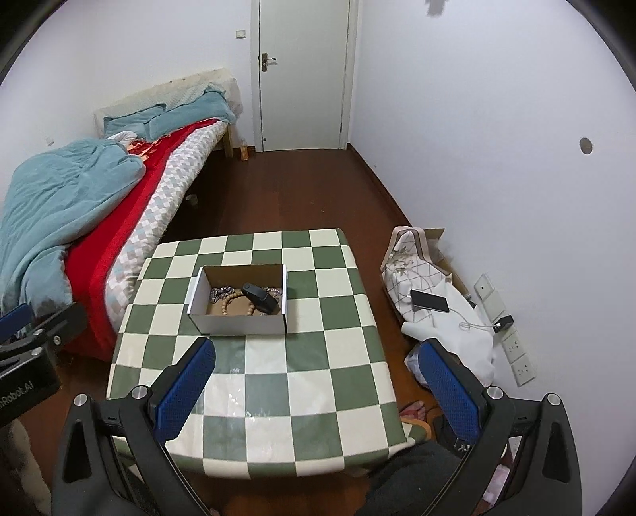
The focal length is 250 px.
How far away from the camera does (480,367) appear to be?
1.910 ft

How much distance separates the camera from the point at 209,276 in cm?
48.3

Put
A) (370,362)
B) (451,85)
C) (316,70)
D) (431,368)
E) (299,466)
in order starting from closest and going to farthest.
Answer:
1. (431,368)
2. (299,466)
3. (370,362)
4. (451,85)
5. (316,70)

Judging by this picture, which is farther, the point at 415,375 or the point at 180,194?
the point at 180,194

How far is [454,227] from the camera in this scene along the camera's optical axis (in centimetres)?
91.9

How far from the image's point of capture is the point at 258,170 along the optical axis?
1911mm

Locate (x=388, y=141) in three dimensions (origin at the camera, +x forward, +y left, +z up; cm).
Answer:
(141.6, -47.7, 85.1)

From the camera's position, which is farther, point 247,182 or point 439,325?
point 247,182

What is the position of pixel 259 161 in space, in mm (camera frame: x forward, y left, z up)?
(2041, 516, 986)

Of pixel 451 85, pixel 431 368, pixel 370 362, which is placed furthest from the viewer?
pixel 451 85

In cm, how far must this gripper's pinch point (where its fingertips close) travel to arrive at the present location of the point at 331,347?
32.5

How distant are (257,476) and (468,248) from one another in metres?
0.986

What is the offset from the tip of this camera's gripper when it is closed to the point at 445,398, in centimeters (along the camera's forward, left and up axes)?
(-5.1, -5.1, -1.5)

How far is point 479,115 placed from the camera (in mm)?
618

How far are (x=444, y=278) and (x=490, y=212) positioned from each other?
32.6 centimetres

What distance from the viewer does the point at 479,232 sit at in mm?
761

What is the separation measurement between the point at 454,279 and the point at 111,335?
1.220 m

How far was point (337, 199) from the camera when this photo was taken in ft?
5.296

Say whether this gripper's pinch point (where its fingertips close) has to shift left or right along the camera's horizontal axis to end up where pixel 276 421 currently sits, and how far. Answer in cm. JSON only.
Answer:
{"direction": "left", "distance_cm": 6.6}

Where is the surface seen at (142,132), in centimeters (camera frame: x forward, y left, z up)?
(143.3, 146.3, 116.2)

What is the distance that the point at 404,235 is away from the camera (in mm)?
867

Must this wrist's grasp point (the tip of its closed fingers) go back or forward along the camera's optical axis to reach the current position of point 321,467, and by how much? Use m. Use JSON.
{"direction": "forward", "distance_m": 0.157}

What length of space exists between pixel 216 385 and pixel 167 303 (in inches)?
9.09

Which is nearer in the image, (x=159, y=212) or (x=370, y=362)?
(x=370, y=362)

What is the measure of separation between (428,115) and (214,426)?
1.371m

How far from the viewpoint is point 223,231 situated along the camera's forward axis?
4.379 ft

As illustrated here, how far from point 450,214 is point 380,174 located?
868mm
